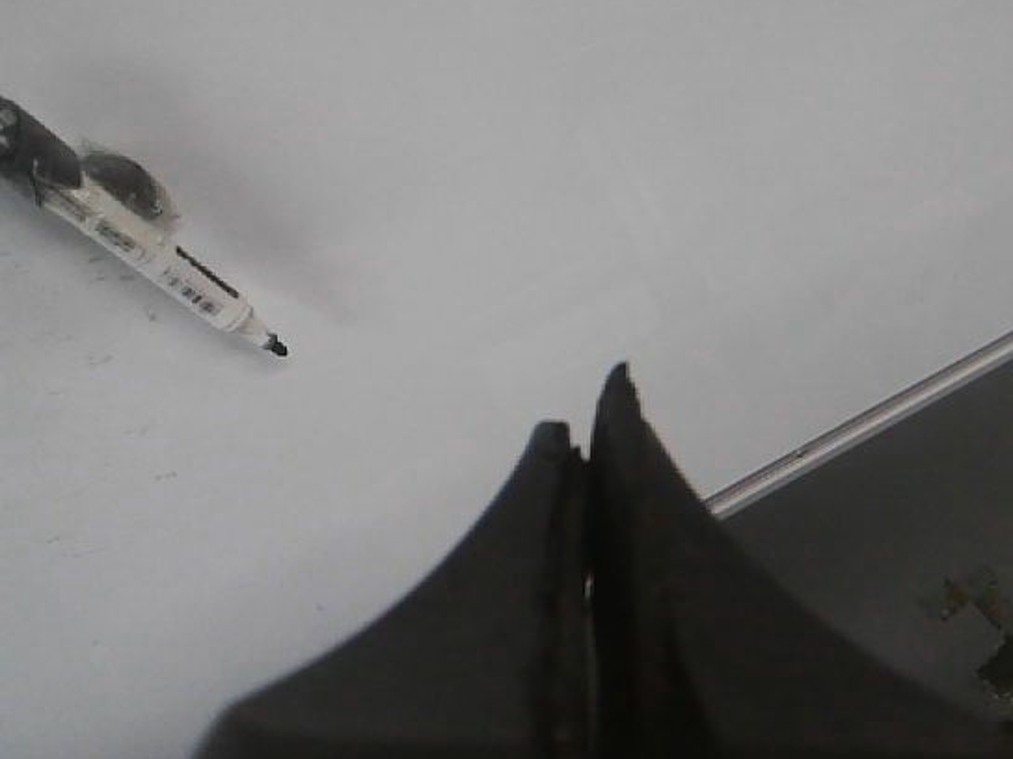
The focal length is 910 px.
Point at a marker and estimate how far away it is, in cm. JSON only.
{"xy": [97, 190], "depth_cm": 30.2}
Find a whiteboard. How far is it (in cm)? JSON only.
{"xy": [768, 142], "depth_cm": 40.8}
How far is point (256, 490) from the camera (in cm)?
38.5
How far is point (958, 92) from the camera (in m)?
0.433
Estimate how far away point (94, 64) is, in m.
0.305
